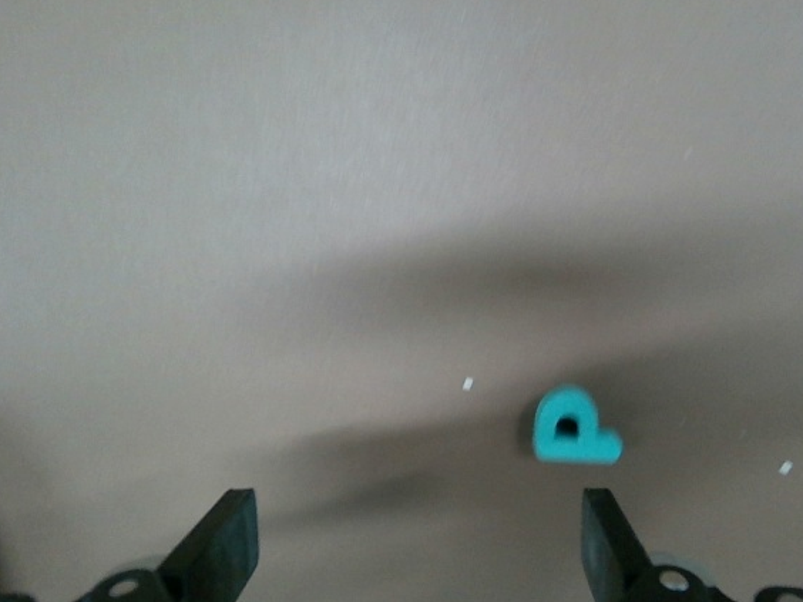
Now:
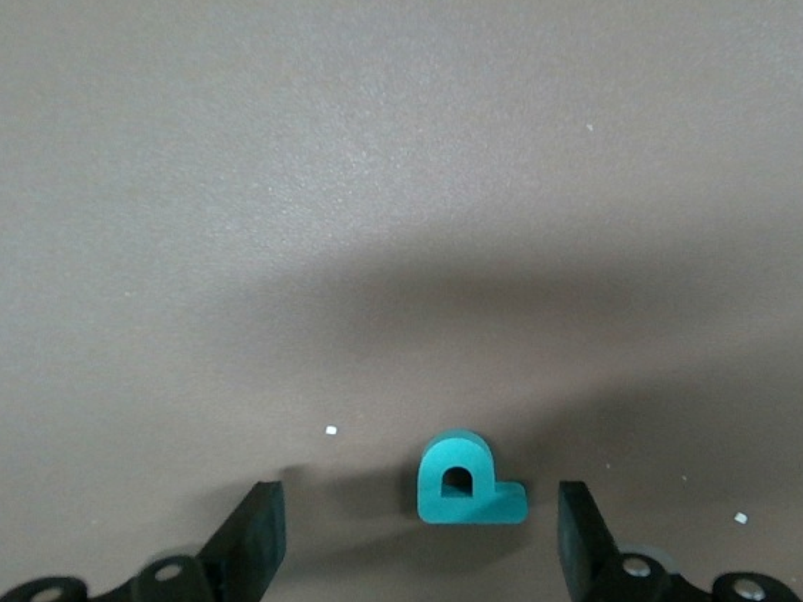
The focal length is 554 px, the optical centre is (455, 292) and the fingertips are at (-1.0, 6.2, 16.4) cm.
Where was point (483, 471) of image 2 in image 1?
[588, 419]
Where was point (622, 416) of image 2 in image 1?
[688, 379]
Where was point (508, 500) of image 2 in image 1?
[607, 444]
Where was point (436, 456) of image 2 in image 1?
[551, 405]
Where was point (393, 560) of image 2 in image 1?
[509, 489]
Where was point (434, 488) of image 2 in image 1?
[548, 432]
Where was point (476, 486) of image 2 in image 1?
[582, 431]
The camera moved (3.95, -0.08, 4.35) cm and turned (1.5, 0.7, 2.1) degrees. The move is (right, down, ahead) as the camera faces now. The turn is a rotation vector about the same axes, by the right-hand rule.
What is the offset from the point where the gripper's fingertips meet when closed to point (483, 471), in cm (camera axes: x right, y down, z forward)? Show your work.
In image 1: (588, 419)
Lens distortion: small
Without the rotation = (588, 419) rotated by (-1.5, -0.7, -2.1) degrees = (587, 429)
Shift in x = 587 − 483 = 104 px
Pixels from centre = 587 − 455 = 132 px
Depth = (focal length × move right − pixels from centre × move ahead) ÷ shift = (554 × 3.95 − 132 × 4.35) ÷ 104 = (2188.3 − 574.2) ÷ 104 = 1614.1 ÷ 104 = 15.5 cm
Right of the camera = (x − centre x) × depth ÷ focal length = (483 − 455) × 15.5 ÷ 554 = 0.8 cm
Down from the camera = (y − centre y) × depth ÷ focal length = (471 − 292) × 15.5 ÷ 554 = 5.0 cm
From the fingertips = (right, down, depth) − fingertips = (0.8, 5.0, 15.5) − (-1.0, 6.2, 16.4) = (1.8, -1.2, -0.9) cm
Would the fingertips close on that exact spot? maybe
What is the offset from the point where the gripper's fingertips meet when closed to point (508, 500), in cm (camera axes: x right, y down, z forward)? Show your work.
In image 1: (607, 444)
Lens distortion: small
Without the rotation = (607, 444) rotated by (-1.5, -0.7, -2.1) degrees = (607, 454)
Shift in x = 607 − 508 = 99 px
Pixels from centre = 607 − 455 = 152 px
Depth = (focal length × move right − pixels from centre × move ahead) ÷ shift = (554 × 3.95 − 152 × 4.35) ÷ 99 = (2188.3 − 661.2) ÷ 99 = 1527.1 ÷ 99 = 15.4 cm
Right of the camera = (x − centre x) × depth ÷ focal length = (508 − 455) × 15.4 ÷ 554 = 1.5 cm
Down from the camera = (y − centre y) × depth ÷ focal length = (500 − 292) × 15.4 ÷ 554 = 5.8 cm
From the fingertips = (right, down, depth) − fingertips = (1.5, 5.8, 15.4) − (-1.0, 6.2, 16.4) = (2.5, -0.4, -1.0) cm
Would the fingertips close on that exact spot? maybe
